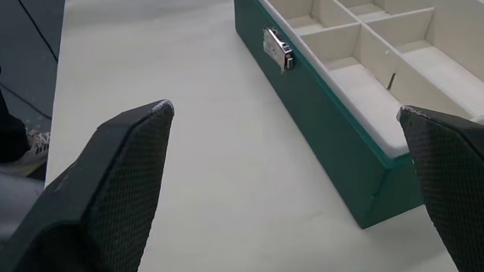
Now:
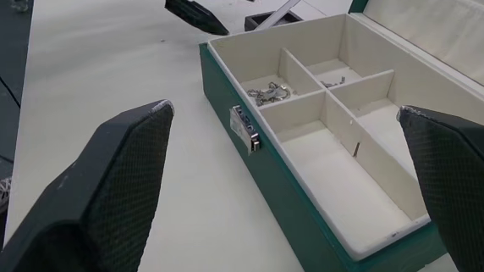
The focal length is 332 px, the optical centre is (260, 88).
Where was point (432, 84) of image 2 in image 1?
[477, 18]
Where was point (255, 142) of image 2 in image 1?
[289, 59]
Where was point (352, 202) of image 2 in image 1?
[385, 128]
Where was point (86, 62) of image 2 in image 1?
[121, 1]
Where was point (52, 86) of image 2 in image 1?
[90, 21]
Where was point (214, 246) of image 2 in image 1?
[244, 160]
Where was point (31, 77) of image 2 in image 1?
[70, 13]
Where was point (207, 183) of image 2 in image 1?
[238, 107]
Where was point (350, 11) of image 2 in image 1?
out of view
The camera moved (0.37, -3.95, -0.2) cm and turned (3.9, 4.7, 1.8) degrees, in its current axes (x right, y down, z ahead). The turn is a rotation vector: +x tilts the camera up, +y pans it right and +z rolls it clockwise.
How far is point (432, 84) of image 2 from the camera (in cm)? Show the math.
Match in image 1: (477, 18)
Lens distortion: small
Corrected for the turn = (477, 18) rotated by (-3.9, -4.7, -1.8) degrees = (436, 38)
Parallax in y = 38 − 84 = -46 px
Pixels from centre = 38 − 88 = -50 px
Depth = (focal length × move down − pixels from centre × move ahead) ÷ parallax = (332 × (-3.95) − (-50) × (-0.2)) ÷ (-46) = (-1311.4 − 10) ÷ (-46) = -1321.4 ÷ (-46) = 28.7 cm
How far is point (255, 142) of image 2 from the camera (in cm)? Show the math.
Match in image 1: (289, 59)
Lens distortion: small
Corrected for the turn = (289, 59) rotated by (-3.9, -4.7, -1.8) degrees = (261, 81)
Parallax in y = 81 − 142 = -61 px
Pixels from centre = 81 − 88 = -7 px
Depth = (focal length × move down − pixels from centre × move ahead) ÷ parallax = (332 × (-3.95) − (-7) × (-0.2)) ÷ (-61) = (-1311.4 − 1.4) ÷ (-61) = -1312.8 ÷ (-61) = 21.5 cm
